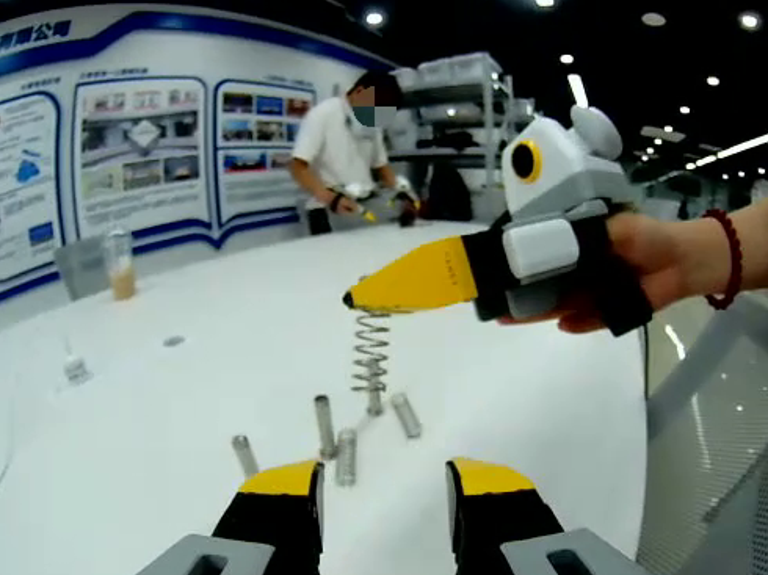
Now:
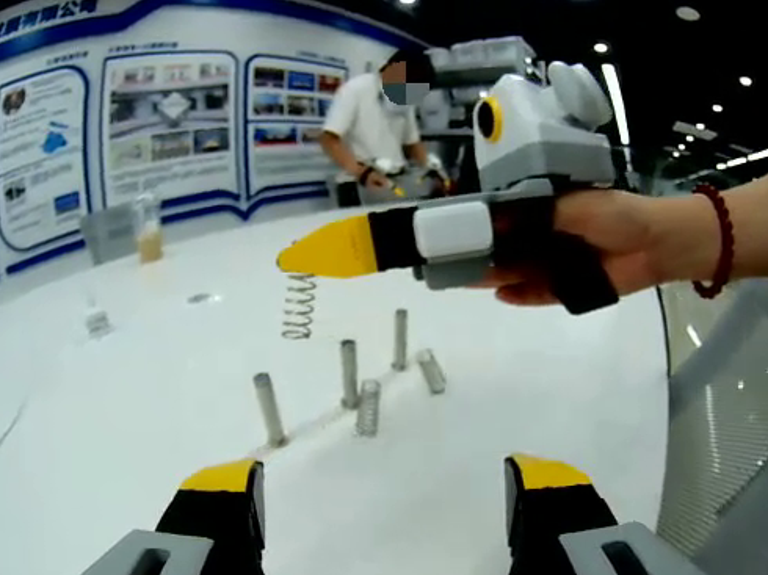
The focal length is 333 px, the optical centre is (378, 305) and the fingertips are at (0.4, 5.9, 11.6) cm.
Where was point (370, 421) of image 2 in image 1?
[348, 471]
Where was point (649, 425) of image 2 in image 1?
[628, 453]
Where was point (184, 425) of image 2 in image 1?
[169, 479]
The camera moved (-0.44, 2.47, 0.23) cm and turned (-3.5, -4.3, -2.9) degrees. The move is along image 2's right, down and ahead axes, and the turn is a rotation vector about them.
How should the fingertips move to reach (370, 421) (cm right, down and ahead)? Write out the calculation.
Match in image 1: (348, 471)
Lens distortion: too large to triangulate
Depth by eye ≈ 23.7 cm
Right of the camera ≈ -0.6 cm
Down from the camera ≈ 8.6 cm
Offset = (right, down, depth) - fingertips = (-0.6, 8.6, 23.7) - (0.4, 5.9, 11.6) = (-1.0, 2.7, 12.1) cm
Between the fingers? no
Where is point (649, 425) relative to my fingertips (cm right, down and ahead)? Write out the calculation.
Match in image 1: (628, 453)
Lens distortion: too large to triangulate
Depth by eye ≈ 20.2 cm
Right of the camera ≈ 23.4 cm
Down from the camera ≈ 10.3 cm
Offset = (right, down, depth) - fingertips = (23.4, 10.3, 20.2) - (0.4, 5.9, 11.6) = (23.0, 4.4, 8.6) cm
Between the fingers? no
